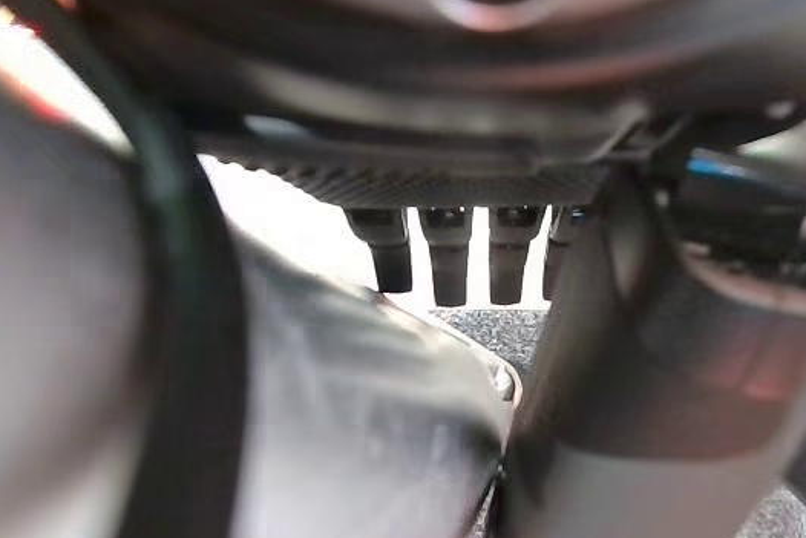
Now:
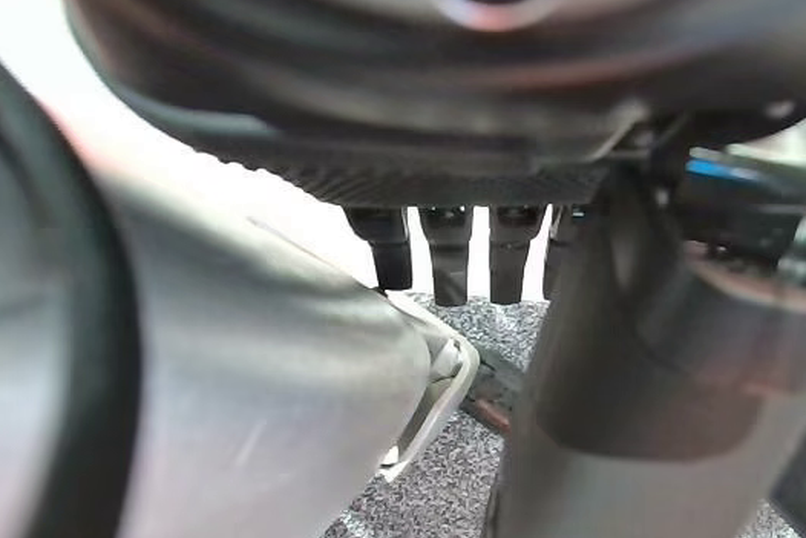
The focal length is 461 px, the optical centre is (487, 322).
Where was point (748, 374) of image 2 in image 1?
on the gripper
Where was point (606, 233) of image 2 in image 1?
on the gripper
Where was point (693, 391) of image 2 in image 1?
on the gripper
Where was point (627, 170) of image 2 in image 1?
on the gripper
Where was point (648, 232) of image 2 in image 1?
on the gripper
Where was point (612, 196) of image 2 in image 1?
on the gripper
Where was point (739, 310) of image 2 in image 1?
on the gripper
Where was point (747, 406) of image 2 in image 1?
on the gripper
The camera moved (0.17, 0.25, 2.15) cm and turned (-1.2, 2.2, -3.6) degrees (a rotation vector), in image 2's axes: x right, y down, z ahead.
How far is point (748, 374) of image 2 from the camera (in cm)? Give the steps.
In image 1: it moves with the camera, so can't triangulate
Depth ~ 6.0 cm
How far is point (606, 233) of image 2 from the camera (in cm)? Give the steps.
In image 1: it moves with the camera, so can't triangulate
Depth ~ 6.4 cm
